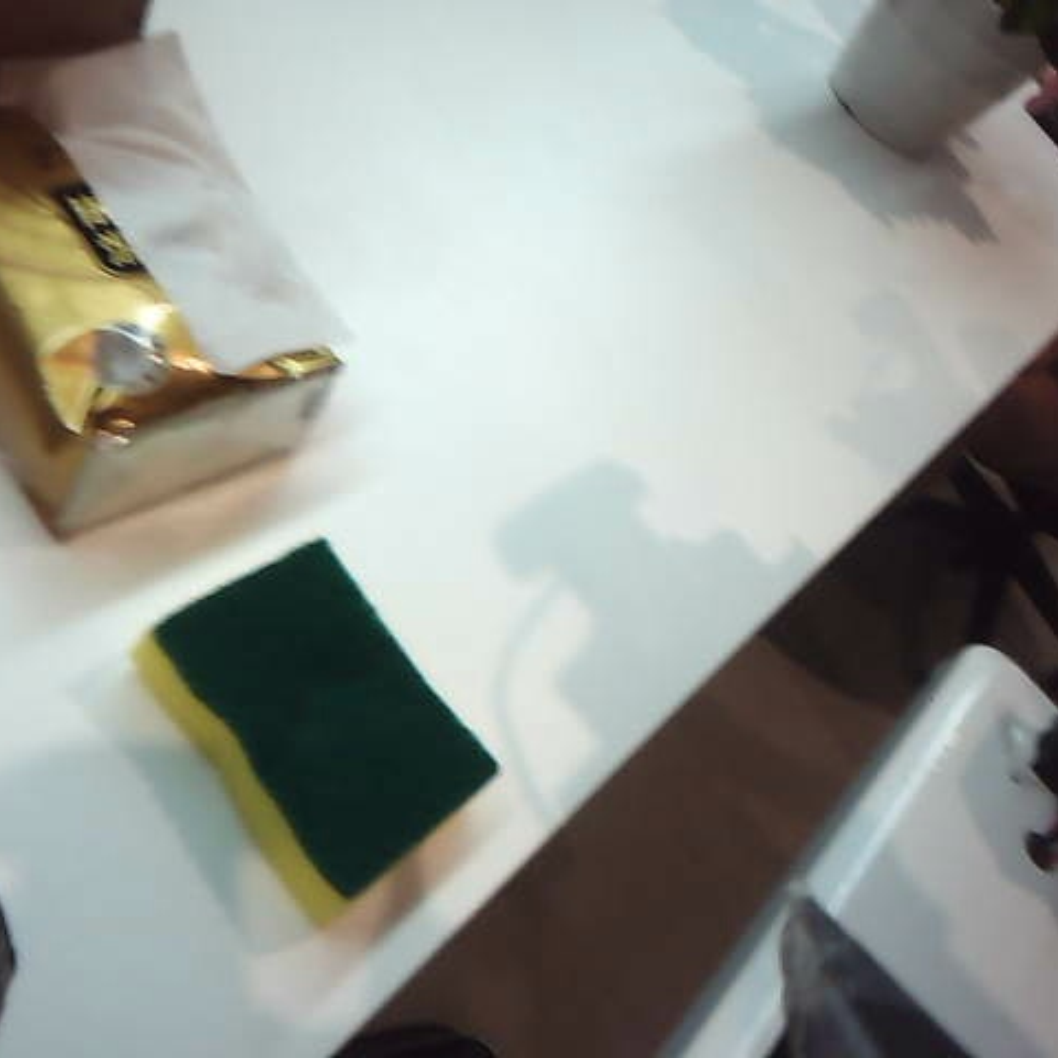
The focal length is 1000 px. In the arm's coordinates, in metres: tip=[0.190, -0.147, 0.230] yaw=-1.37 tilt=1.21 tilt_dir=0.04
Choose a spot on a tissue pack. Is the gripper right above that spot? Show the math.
Tissue pack: pixel (62, 342)
Where the gripper would land: below the image
Offset right in the image ~ -0.071 m
Offset up in the image ~ 0.200 m
Image right, in the arm's axes = (cos(yaw), sin(yaw)) = (cos(-1.37), sin(-1.37)) = (0.199, -0.980)
Image up, in the arm's axes = (-sin(yaw), cos(yaw)) = (0.980, 0.199)
Move = offset right * image right + offset up * image up = -0.071 * (0.199, -0.980) + 0.200 * (0.980, 0.199) = (0.182, 0.109) m
New position = tip + move = (0.190, -0.147) + (0.182, 0.109) = (0.372, -0.038) m
Length of the move = sqrt(0.182**2 + 0.109**2) = 0.212 m
Lined up (within 0.02 m)? 0.212 >= 0.02, so no
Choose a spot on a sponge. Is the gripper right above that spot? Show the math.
Sponge: pixel (342, 759)
Where the gripper would land: below the image
Offset right in the image ~ 0.041 m
Offset up in the image ~ 0.106 m
Image right, in the arm's axes = (cos(yaw), sin(yaw)) = (cos(-1.37), sin(-1.37)) = (0.199, -0.980)
Image up, in the arm's axes = (-sin(yaw), cos(yaw)) = (0.980, 0.199)
Move = offset right * image right + offset up * image up = 0.041 * (0.199, -0.980) + 0.106 * (0.980, 0.199) = (0.112, -0.019) m
New position = tip + move = (0.190, -0.147) + (0.112, -0.019) = (0.302, -0.166) m
Length of the move = sqrt(0.112**2 + (-0.019)**2) = 0.114 m
Lined up (within 0.02 m)? 0.114 >= 0.02, so no
